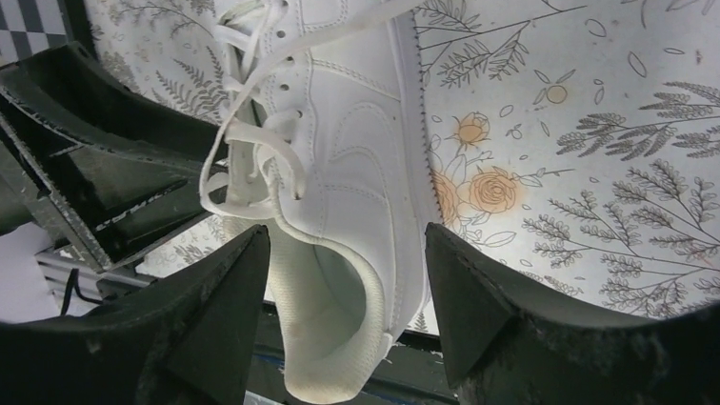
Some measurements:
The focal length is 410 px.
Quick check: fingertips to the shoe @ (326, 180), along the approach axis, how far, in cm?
approximately 3.7 centimetres

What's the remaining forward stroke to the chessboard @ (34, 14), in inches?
approximately 11.4 inches

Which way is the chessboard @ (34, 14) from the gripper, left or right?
left

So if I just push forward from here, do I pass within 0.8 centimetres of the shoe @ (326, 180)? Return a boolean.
false

